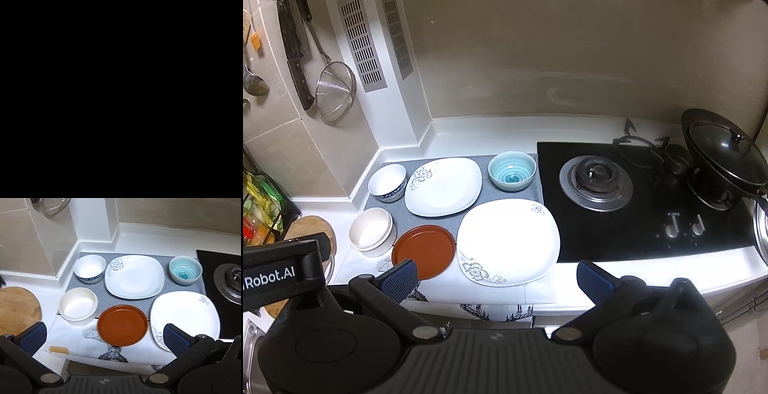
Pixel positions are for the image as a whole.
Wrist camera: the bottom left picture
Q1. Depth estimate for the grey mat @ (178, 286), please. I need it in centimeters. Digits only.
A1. 64.7

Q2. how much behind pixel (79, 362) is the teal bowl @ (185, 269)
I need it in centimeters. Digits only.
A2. 18.6

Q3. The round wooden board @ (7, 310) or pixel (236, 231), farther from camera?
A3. pixel (236, 231)

